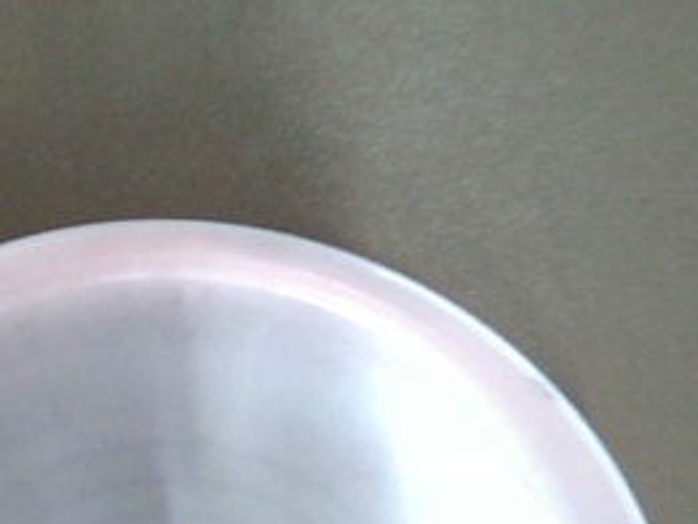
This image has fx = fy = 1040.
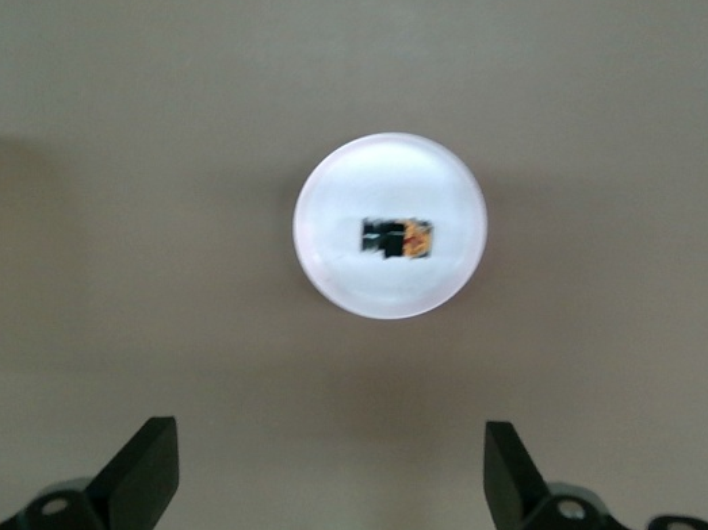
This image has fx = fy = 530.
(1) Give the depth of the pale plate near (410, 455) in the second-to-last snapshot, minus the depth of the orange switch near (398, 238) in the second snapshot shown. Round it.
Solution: -13 in
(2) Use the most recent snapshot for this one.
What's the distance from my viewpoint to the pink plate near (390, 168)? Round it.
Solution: 20 in
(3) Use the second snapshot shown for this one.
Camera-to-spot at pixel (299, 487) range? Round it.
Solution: 25 in
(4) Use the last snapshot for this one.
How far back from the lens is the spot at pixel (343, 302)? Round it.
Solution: 21 in
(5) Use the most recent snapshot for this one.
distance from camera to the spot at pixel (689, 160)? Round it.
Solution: 19 in
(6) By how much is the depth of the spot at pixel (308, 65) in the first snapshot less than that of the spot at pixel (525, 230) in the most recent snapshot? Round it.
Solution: 13 in
